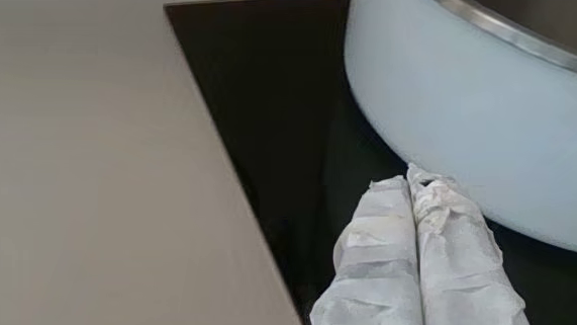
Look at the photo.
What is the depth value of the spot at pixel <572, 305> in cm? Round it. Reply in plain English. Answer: The spot at pixel <572, 305> is at a depth of 31 cm.
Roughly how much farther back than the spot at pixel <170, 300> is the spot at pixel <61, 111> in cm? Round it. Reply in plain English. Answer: How much farther the spot at pixel <61, 111> is than the spot at pixel <170, 300> from the camera: 10 cm.
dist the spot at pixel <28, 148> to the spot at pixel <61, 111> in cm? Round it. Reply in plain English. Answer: The segment joining the spot at pixel <28, 148> and the spot at pixel <61, 111> has a length of 3 cm.
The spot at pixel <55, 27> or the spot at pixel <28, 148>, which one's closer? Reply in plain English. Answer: Of the spot at pixel <28, 148> and the spot at pixel <55, 27>, the camera is closer to the spot at pixel <28, 148>.
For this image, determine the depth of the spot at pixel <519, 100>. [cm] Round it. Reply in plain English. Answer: The spot at pixel <519, 100> has a depth from the camera of 29 cm.
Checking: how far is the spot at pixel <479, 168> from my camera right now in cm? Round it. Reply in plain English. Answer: The camera's distance to the spot at pixel <479, 168> comes out to 33 cm.
